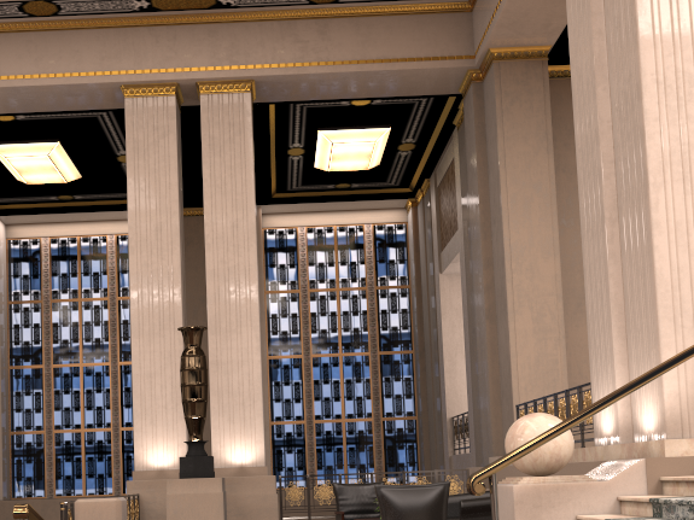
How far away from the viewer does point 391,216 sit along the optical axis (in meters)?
22.2

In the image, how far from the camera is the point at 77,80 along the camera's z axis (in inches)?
572

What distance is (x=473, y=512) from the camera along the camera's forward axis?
33.3ft

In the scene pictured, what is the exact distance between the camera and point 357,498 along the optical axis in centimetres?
1279

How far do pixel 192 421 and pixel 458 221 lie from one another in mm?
6523

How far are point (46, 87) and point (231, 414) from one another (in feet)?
16.8

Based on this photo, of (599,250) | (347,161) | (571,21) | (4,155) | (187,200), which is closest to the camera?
(599,250)

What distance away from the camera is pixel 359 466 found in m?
21.1

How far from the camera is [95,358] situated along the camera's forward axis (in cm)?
2123

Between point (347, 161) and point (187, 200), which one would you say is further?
point (187, 200)

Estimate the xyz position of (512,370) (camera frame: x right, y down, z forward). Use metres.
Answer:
(2.08, 1.41, 13.55)

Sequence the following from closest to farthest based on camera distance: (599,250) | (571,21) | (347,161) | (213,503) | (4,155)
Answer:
(599,250) < (571,21) < (213,503) < (4,155) < (347,161)

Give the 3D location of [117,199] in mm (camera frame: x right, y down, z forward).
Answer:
(-4513, -1188, 20908)

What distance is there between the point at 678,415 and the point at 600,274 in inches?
70.7

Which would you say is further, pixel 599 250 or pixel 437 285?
pixel 437 285

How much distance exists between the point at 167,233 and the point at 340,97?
3.33 m

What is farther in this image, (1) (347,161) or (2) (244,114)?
(1) (347,161)

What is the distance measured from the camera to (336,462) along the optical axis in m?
21.1

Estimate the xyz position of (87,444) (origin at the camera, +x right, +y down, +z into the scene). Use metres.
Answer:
(-5.22, 3.70, 20.87)

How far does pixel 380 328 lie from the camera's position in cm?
2172

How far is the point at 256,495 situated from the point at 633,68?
7.47 meters

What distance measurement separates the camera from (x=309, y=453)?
2109 centimetres

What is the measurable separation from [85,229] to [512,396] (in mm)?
11324
